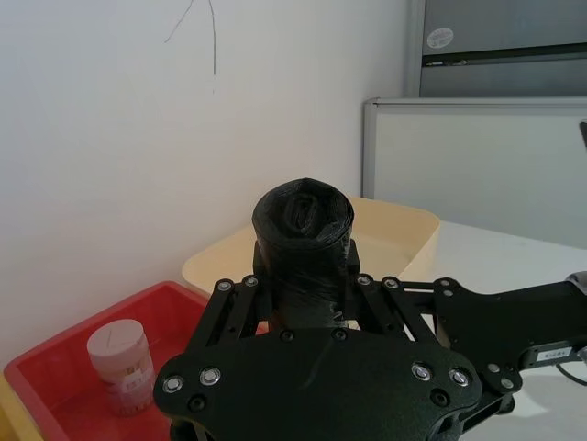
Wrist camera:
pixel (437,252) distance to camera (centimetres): 65
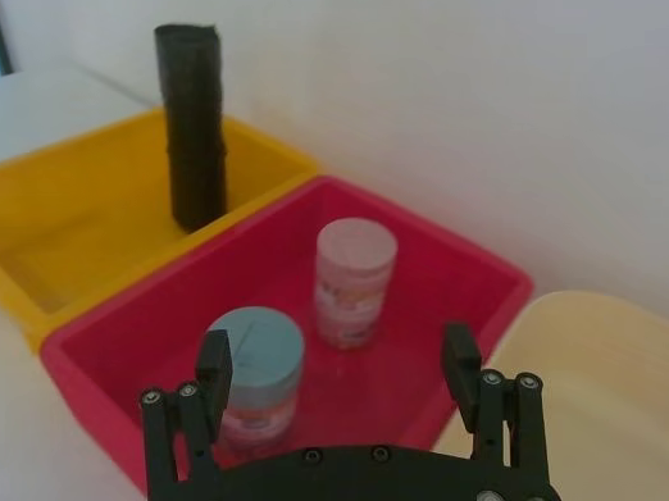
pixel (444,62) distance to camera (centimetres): 35
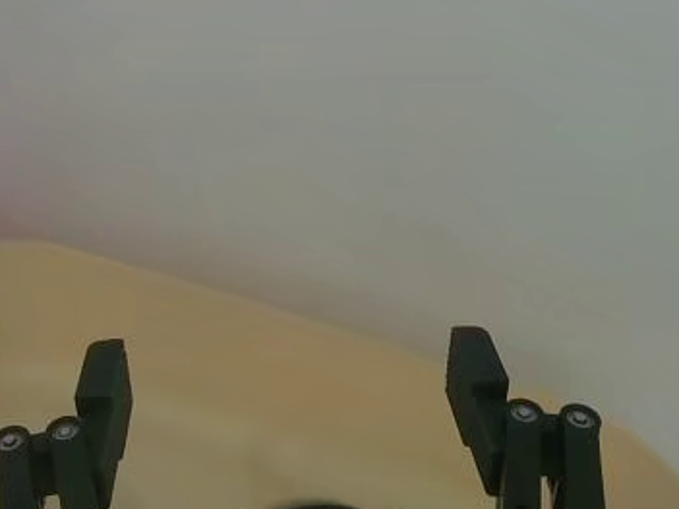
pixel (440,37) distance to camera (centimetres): 30
